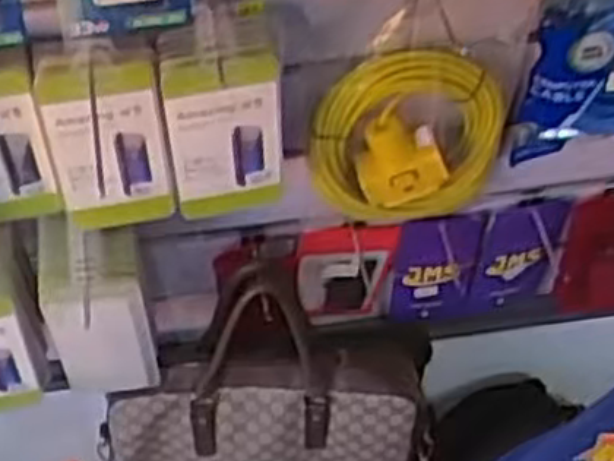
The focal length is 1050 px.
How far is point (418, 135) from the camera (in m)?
0.91
